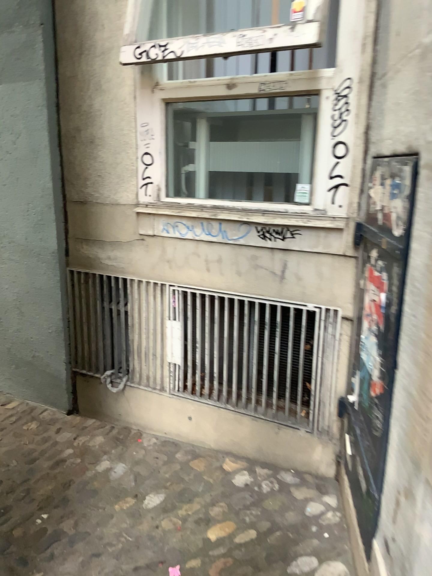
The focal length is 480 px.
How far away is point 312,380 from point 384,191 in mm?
1083

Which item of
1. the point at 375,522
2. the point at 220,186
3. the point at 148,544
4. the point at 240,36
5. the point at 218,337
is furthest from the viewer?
the point at 218,337

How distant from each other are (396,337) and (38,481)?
6.02 feet

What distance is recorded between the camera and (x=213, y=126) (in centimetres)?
222

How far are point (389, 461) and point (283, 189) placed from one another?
1204 millimetres

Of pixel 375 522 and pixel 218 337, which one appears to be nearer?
pixel 375 522

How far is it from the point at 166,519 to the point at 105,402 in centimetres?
93

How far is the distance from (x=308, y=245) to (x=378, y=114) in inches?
21.9

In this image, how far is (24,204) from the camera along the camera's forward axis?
2730 mm

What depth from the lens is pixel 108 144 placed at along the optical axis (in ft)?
7.84

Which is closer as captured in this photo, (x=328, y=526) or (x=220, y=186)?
(x=328, y=526)

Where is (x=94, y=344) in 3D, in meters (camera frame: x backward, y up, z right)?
(-2.73, -0.36, -0.69)

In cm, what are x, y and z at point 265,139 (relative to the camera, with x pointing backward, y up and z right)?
(-223, 66, 23)

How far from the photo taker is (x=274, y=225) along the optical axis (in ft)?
6.70

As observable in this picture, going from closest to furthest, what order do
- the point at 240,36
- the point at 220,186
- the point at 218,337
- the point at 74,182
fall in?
the point at 240,36
the point at 220,186
the point at 218,337
the point at 74,182

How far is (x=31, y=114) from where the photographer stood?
101 inches

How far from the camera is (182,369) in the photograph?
2.49 meters

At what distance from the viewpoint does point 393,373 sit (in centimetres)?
131

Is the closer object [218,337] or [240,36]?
[240,36]

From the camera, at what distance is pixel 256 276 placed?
214cm

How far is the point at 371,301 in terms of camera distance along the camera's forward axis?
1720 millimetres

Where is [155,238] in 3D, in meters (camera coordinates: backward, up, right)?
(-2.37, 0.21, -0.30)

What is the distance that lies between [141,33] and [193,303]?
1.32 m
